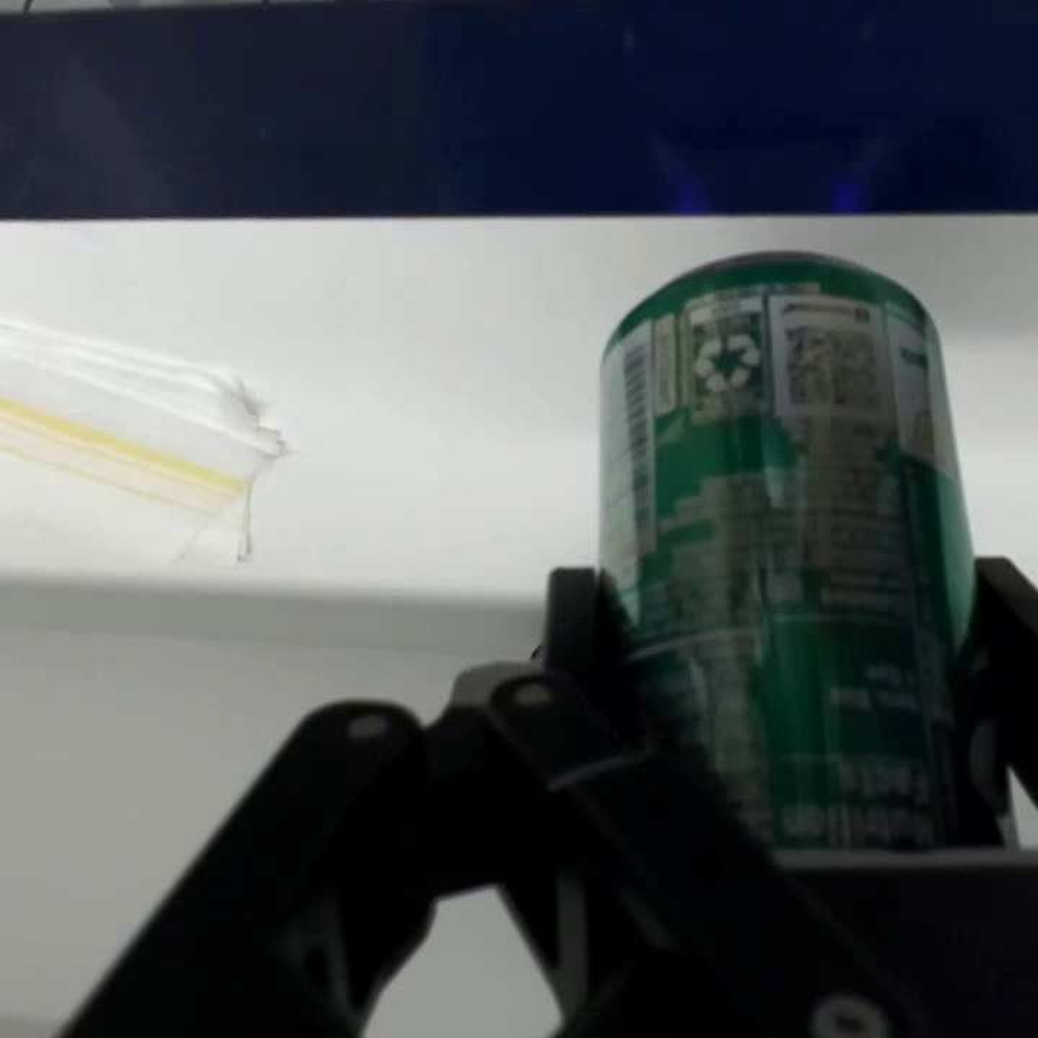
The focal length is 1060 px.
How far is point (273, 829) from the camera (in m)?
0.100
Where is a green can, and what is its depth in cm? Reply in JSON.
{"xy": [784, 516], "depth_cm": 13.9}
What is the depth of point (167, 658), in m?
0.570
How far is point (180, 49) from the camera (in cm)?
27.6
